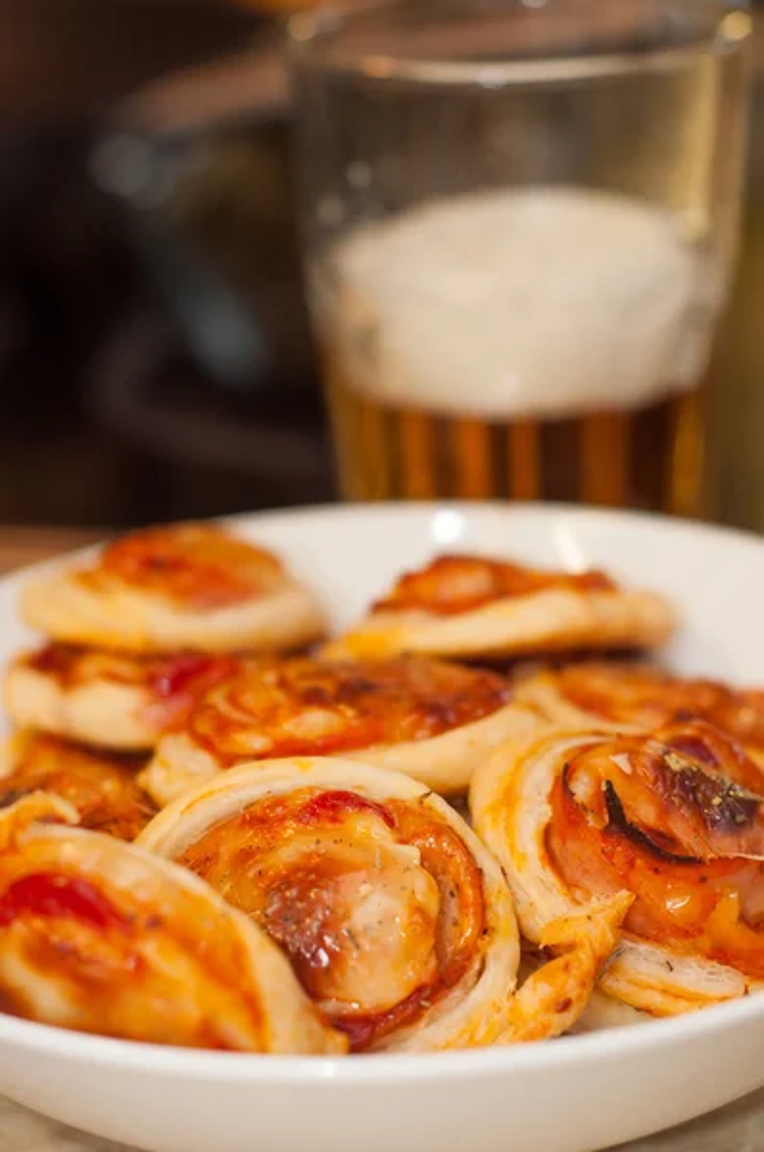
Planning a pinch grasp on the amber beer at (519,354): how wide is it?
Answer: Approx. 77 millimeters.
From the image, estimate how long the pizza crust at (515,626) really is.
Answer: Approx. 58 millimeters.
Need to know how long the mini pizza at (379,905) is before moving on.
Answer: Approx. 59 millimeters.
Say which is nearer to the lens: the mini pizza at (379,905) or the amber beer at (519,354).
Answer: The mini pizza.
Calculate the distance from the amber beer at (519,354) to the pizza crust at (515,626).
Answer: Approx. 104 millimeters.
